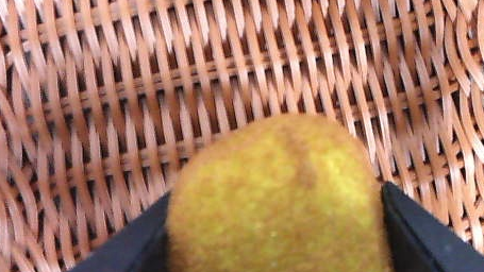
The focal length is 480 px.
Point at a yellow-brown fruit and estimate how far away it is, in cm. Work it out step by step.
Pixel: (284, 224)
Opposite edges: (166, 225), (384, 225)
Span in the image = 384 − 166 = 218 px
Actual span ≈ 4.5 cm
Depth = focal length × actual span / span in the image = 480 × 4.5 / 218 = 9.9 cm
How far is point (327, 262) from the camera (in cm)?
9.6
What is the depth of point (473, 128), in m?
0.148
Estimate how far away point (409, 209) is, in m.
0.105
